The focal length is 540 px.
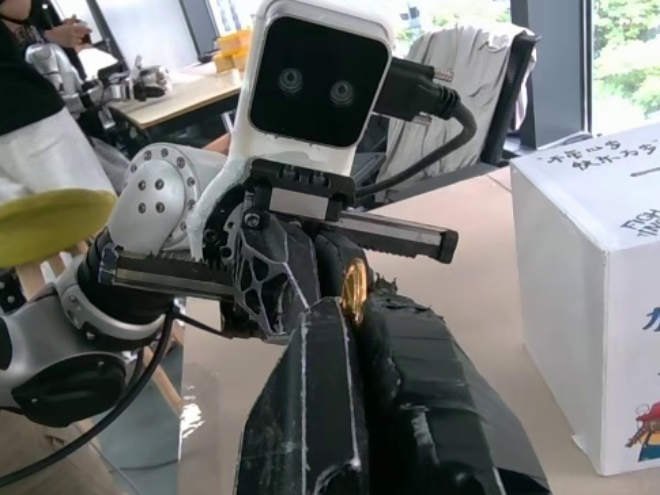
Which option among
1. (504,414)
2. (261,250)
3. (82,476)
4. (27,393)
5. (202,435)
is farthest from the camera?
(82,476)

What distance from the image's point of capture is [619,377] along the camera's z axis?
0.963 feet

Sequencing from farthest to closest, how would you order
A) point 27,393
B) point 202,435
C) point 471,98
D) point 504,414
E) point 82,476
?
point 471,98 → point 82,476 → point 202,435 → point 27,393 → point 504,414

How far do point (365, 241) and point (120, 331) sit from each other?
191 mm

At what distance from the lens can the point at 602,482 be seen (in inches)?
12.17

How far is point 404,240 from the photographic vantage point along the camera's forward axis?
22.0 cm

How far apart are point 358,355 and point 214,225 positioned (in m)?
0.137

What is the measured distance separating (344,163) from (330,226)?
29 millimetres

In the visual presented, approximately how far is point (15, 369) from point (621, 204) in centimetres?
35.5

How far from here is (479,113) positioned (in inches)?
40.75

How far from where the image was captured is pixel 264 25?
0.581 ft

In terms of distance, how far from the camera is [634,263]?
26.9cm

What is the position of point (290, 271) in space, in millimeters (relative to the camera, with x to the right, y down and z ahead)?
(-11, 6, 148)

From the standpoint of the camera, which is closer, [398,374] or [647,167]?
[398,374]

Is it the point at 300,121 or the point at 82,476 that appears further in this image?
the point at 82,476

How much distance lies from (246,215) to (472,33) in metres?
1.019

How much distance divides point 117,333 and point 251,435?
28.8 centimetres

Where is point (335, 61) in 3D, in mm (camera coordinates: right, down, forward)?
(2, -63, 182)

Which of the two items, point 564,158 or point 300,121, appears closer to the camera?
point 300,121

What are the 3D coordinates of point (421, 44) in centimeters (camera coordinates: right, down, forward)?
(19.3, -43.7, 115.8)

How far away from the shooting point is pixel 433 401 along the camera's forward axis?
63 millimetres

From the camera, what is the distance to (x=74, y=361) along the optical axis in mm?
316

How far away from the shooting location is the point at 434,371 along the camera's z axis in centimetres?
6.8
